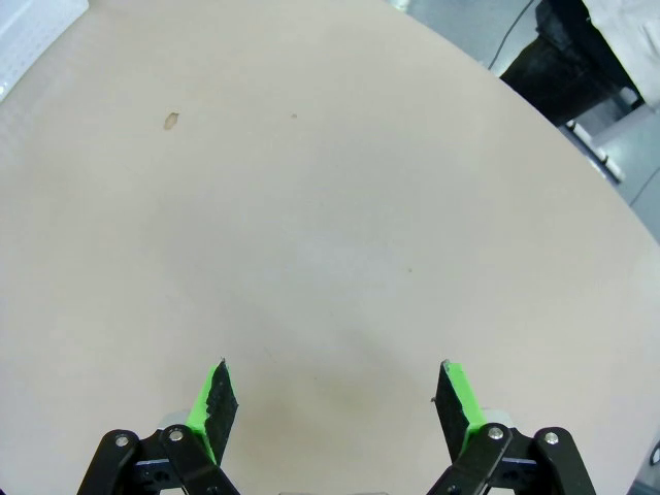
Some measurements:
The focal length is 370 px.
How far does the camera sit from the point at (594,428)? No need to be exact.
0.27 m
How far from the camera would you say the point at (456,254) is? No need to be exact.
0.27 m
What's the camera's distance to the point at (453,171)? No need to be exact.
0.29 m
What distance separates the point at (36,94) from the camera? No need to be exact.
0.25 m
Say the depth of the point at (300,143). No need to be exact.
0.27 m
